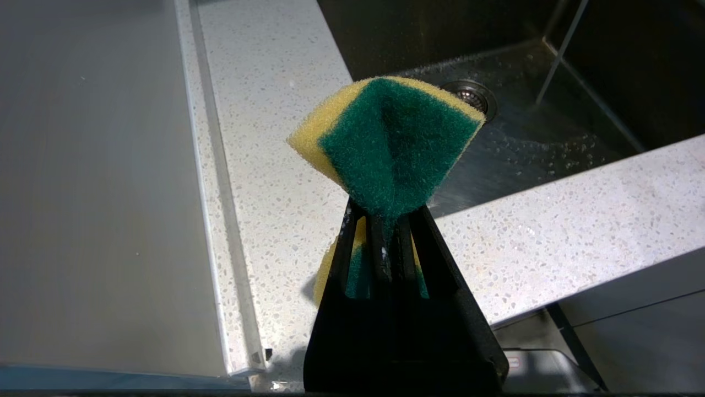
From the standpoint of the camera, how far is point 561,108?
66.7cm

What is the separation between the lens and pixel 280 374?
0.271 metres

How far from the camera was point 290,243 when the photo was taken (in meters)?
0.320

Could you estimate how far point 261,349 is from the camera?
276 millimetres

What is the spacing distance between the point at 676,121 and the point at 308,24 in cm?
58.4

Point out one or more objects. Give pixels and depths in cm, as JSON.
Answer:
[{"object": "speckled countertop", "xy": [275, 165], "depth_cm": 35.9}]

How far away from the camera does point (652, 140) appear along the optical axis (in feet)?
1.967

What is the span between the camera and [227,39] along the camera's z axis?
0.443 meters

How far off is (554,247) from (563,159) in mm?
368

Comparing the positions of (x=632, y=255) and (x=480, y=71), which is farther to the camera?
(x=480, y=71)

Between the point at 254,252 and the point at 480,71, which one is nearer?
the point at 254,252

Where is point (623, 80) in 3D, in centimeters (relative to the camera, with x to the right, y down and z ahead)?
(48.0, -21.6, 63.2)

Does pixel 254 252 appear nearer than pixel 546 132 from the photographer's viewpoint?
Yes

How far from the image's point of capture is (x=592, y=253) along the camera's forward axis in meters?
0.316

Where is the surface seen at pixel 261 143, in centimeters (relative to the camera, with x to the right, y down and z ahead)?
(-9.3, -6.1, 37.1)

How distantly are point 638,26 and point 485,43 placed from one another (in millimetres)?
243

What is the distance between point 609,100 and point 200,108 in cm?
70.5

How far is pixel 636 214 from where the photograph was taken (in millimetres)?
334
